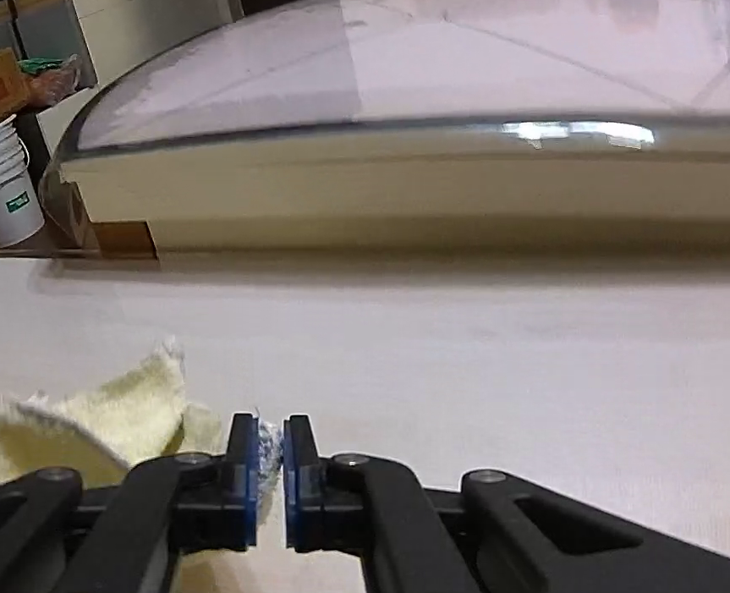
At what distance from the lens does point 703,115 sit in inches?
13.08

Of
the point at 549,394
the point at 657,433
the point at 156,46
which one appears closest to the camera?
the point at 657,433

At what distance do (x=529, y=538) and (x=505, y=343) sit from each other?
0.887 ft

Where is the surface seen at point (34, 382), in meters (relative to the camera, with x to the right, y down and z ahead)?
(-0.212, 0.057, 0.362)

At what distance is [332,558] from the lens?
0.236 meters

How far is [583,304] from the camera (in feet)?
1.162

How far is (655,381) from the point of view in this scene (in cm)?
29.1

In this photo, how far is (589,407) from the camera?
0.286 m

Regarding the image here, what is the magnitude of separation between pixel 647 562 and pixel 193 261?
0.441m

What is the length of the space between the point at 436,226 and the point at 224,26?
25.54 inches

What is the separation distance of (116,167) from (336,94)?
17.7cm

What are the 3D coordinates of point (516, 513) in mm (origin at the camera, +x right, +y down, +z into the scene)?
(21, 29, 80)

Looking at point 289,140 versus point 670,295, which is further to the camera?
point 289,140

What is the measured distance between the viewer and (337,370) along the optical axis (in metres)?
0.338

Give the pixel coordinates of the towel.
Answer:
(95, 414)

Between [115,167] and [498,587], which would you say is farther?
[115,167]

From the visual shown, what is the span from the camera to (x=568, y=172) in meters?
0.364

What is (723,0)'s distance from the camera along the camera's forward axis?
648 mm
